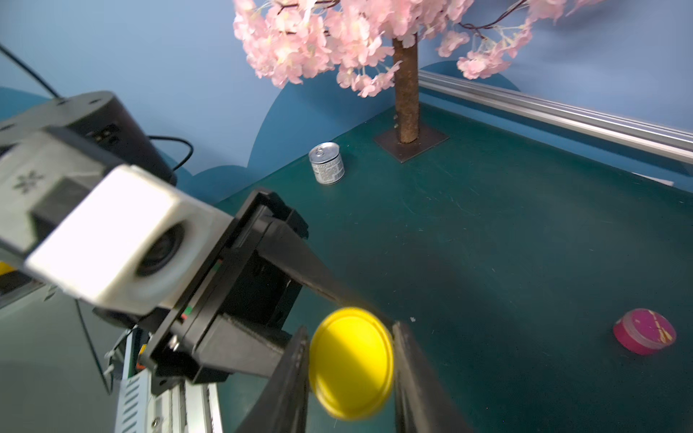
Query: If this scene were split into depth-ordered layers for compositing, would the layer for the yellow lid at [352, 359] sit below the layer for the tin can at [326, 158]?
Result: no
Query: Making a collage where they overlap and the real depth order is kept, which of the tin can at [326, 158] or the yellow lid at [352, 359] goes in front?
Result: the yellow lid
